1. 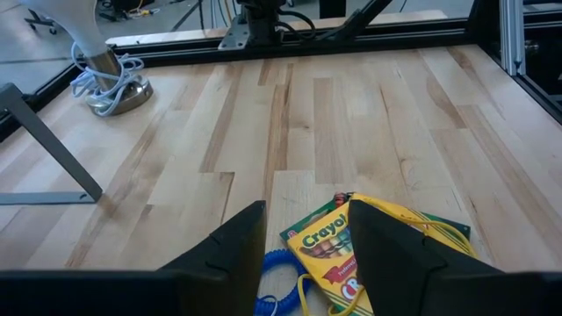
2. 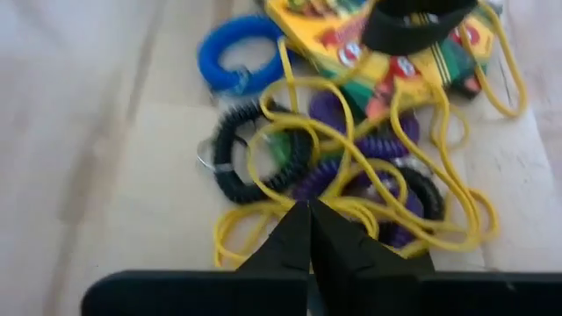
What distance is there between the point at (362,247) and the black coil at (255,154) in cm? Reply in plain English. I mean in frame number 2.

From the point at (362,247) to the black coil at (255,154) it is 8.6 centimetres.

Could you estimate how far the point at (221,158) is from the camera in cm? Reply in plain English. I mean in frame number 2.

The depth at the point at (221,158) is 13.2 centimetres.

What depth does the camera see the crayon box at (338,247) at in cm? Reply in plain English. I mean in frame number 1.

The crayon box at (338,247) sits 21.4 centimetres from the camera.

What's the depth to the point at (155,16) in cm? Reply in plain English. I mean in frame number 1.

The z-distance from the camera to the point at (155,16) is 358.0 centimetres.

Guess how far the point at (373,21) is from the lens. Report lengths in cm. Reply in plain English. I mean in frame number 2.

The estimated depth of the point at (373,21) from the camera is 13.1 centimetres.

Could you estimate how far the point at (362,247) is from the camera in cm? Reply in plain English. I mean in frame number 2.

Judging by eye, the point at (362,247) is 6.8 centimetres from the camera.

